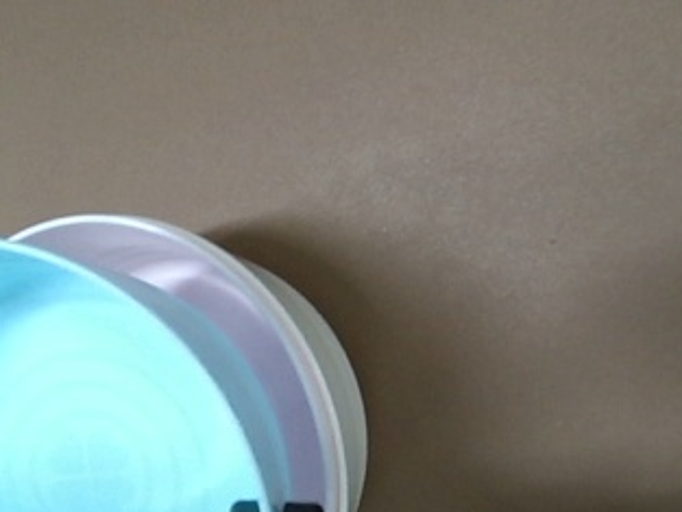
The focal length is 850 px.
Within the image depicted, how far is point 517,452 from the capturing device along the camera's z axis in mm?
213

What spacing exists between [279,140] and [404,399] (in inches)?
3.11

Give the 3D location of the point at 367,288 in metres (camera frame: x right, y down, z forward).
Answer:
(0.007, 0.009, 0.228)

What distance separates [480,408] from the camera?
217mm

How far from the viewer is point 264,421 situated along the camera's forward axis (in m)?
0.157

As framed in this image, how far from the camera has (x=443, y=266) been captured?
219 mm

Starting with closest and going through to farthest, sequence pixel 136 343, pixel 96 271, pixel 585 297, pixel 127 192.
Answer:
1. pixel 96 271
2. pixel 136 343
3. pixel 585 297
4. pixel 127 192

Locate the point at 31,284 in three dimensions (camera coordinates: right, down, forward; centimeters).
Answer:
(-6.6, 0.6, 17.8)

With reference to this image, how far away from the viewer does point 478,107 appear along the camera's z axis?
8.48 inches

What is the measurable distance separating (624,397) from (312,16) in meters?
0.129

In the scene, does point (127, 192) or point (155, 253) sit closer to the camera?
point (155, 253)

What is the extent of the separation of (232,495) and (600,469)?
8.9 centimetres

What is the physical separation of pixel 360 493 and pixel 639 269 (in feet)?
0.297

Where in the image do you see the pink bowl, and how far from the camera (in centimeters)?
(247, 321), 19.9 centimeters

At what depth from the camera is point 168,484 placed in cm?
19.1

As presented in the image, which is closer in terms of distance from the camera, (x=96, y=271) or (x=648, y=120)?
(x=96, y=271)

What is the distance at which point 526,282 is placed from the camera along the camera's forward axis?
21.2 centimetres

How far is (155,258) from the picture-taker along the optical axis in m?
0.210

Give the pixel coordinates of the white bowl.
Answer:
(336, 386)
